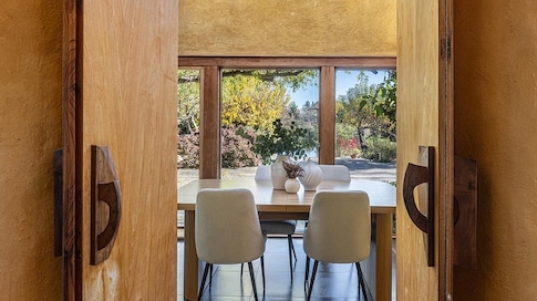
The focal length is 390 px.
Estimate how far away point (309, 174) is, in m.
3.270
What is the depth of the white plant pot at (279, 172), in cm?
329.1
